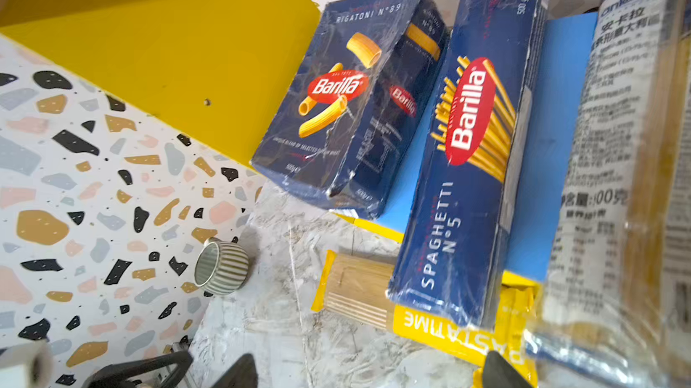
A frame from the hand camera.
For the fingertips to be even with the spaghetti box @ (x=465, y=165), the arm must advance one hundred twenty millimetres.
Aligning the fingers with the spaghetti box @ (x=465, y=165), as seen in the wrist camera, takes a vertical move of twenty-four millimetres up.
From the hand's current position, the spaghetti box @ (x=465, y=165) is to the right.
